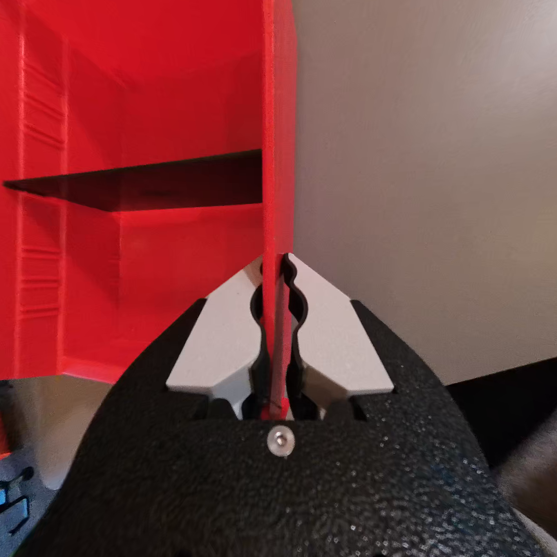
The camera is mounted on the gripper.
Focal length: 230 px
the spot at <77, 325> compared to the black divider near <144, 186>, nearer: The black divider near <144, 186>.
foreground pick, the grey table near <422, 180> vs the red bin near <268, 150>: The red bin.
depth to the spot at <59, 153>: 193mm.
